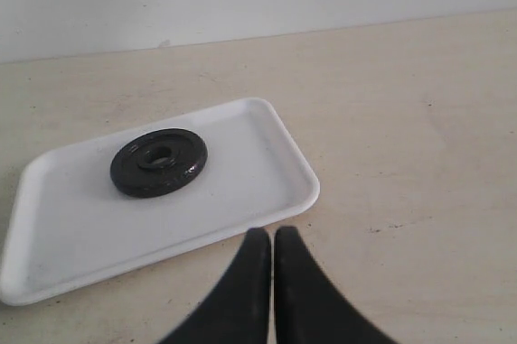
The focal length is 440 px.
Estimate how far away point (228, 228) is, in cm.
36.1
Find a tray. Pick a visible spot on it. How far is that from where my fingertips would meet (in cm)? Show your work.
Where the fingertips would meet: at (272, 256), depth: about 12.0 cm
Tray: at (79, 233), depth: about 38.3 cm
Ahead = object depth - fingertip depth = 38.3 - 12.0 = 26.3 cm
Right of the fingertips: about -16.6 cm
Down from the fingertips: about 5.0 cm
Distance = sqrt(ahead^2 + right^2 + down^2) = sqrt(26.3^2 + (-16.6)^2 + 5.0^2) = 31.5 cm
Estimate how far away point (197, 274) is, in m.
0.334
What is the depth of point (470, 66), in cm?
52.3
